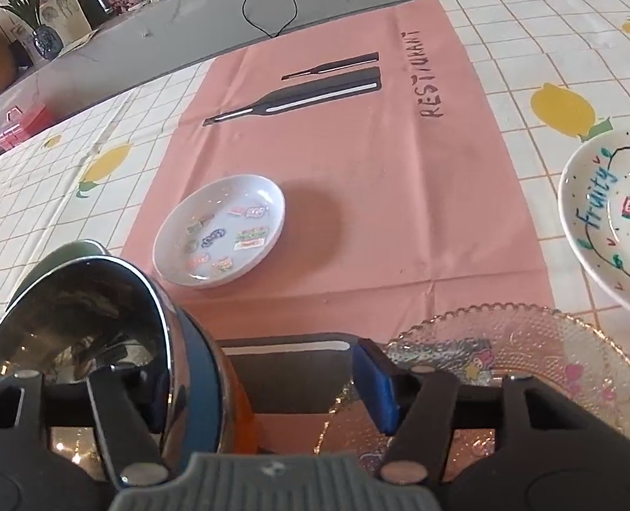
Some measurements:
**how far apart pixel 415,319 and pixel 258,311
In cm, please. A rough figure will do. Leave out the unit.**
9

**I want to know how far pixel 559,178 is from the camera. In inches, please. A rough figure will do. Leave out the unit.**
9

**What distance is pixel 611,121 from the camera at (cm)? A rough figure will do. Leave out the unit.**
25

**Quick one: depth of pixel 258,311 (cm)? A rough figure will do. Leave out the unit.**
25

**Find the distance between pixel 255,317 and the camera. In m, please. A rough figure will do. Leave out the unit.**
0.25

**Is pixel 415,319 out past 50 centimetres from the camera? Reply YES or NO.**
NO

